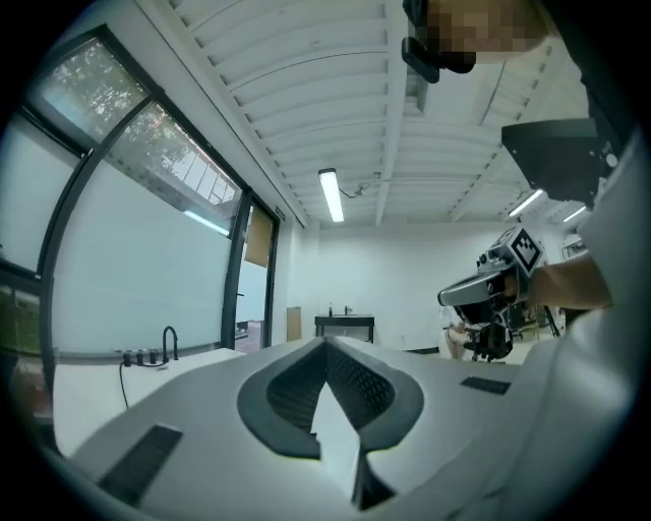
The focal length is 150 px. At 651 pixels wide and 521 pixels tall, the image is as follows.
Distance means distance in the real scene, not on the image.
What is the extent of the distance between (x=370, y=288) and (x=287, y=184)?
2.799 m

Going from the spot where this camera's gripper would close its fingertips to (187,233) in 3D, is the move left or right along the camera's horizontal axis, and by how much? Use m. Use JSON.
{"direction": "left", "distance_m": 1.455}

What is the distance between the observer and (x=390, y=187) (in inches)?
107.93

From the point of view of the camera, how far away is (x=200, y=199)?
1403 mm

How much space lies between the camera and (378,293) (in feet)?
11.074

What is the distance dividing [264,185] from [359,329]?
3.260 metres

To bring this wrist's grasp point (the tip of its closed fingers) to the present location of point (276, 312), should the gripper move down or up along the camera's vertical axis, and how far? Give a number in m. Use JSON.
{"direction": "down", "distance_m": 0.997}

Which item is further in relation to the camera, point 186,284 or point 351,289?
point 351,289

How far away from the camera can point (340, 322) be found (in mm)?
3005

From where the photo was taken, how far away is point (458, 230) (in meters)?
3.430

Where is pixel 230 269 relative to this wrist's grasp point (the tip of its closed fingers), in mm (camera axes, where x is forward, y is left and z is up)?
(1714, 1285, -121)

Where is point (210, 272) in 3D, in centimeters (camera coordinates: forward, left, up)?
(153.5, 136.9, -19.0)

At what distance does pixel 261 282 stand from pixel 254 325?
2.352ft

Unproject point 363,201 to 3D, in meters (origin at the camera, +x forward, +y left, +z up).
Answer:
(3.164, -0.777, 1.164)

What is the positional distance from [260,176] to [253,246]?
109.6 centimetres

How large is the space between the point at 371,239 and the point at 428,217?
5.721 ft

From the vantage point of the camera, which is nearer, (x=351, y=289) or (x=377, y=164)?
(x=377, y=164)

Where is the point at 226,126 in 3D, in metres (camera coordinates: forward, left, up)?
(1.222, 1.127, 1.443)

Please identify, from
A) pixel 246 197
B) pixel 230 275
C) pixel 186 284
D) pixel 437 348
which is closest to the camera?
pixel 186 284

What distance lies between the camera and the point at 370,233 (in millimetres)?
3756

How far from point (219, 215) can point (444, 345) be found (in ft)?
14.744

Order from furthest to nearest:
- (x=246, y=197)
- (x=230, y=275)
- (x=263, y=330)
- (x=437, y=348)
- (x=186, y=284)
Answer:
1. (x=437, y=348)
2. (x=263, y=330)
3. (x=246, y=197)
4. (x=230, y=275)
5. (x=186, y=284)

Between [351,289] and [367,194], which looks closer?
[367,194]

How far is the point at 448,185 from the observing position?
2.517 m

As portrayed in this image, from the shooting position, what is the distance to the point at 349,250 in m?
3.715

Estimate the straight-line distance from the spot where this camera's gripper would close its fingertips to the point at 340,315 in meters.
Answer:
3.379

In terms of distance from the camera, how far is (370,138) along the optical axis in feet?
5.829
